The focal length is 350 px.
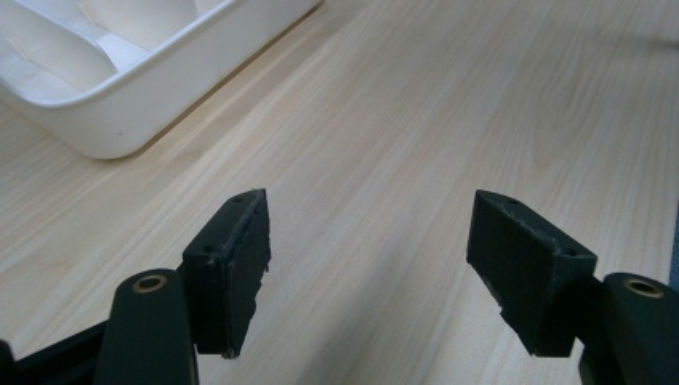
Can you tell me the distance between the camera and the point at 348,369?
0.141 metres

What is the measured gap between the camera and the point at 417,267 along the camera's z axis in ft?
0.538

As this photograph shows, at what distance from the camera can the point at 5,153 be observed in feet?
0.644

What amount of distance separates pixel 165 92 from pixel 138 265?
90 mm

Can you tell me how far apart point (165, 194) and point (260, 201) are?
0.115m

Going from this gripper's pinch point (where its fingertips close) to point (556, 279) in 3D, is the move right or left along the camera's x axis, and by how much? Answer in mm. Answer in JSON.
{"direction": "right", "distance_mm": 33}

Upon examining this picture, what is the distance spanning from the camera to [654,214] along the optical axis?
7.10 inches

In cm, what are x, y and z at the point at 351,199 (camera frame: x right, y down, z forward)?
(0.6, 0.4, 18.3)

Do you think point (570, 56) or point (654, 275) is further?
point (570, 56)

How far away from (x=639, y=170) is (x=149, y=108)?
271 mm

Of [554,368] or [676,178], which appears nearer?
[554,368]

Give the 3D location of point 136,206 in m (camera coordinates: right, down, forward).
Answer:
(-0.105, 0.007, 0.179)

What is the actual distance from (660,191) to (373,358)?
18.0 cm

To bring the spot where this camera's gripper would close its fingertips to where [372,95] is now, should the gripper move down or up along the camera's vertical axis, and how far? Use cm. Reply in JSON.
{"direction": "up", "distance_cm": 7.0}

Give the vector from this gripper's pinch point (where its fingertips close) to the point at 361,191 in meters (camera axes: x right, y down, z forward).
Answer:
(0.002, -0.008, 0.072)

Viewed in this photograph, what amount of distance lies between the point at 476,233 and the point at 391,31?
21.1 centimetres

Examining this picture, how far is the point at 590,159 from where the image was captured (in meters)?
0.199

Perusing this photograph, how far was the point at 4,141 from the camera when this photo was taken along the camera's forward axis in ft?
0.658

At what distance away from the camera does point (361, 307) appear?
15.4 cm

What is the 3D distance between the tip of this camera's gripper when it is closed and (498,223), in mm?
40

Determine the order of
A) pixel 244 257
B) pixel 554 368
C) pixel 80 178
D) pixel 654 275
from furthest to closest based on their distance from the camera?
1. pixel 80 178
2. pixel 654 275
3. pixel 554 368
4. pixel 244 257

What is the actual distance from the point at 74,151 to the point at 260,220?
0.172 meters

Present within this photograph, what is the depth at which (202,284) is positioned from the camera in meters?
0.069

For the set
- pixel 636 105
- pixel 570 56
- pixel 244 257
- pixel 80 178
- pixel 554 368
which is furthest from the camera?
pixel 570 56

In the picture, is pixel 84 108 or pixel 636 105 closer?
pixel 84 108

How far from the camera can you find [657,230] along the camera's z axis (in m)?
0.176

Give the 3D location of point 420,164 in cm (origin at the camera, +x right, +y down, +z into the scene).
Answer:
(4.5, -1.6, 19.6)
